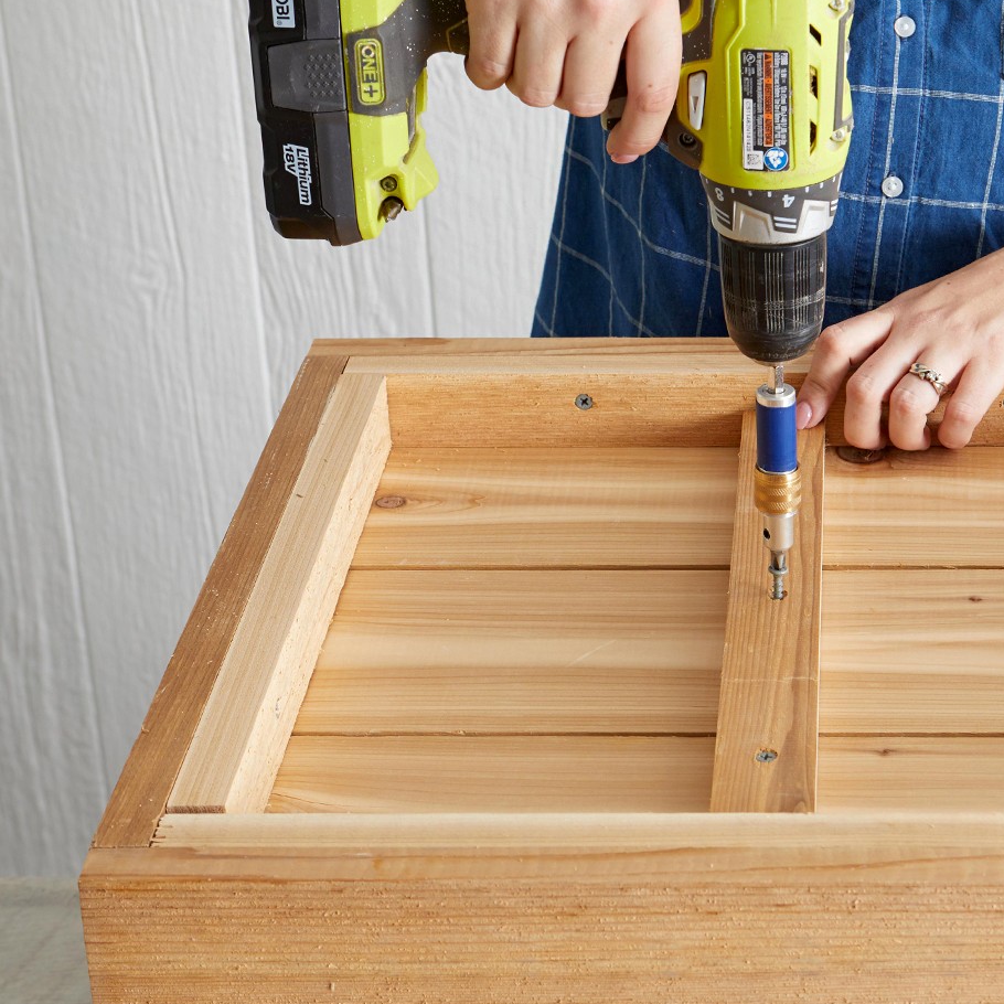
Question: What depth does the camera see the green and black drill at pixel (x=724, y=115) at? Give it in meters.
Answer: 0.991 m from the camera.

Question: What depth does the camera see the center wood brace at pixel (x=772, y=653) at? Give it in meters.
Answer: 0.974 m from the camera.

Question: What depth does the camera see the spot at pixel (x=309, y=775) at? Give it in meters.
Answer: 0.943 m from the camera.

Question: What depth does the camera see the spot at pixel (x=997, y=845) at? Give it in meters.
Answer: 0.855 m from the camera.

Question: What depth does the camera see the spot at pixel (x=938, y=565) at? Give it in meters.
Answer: 1.049 m from the camera.

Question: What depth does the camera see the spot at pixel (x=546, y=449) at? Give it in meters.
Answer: 1.150 m from the camera.

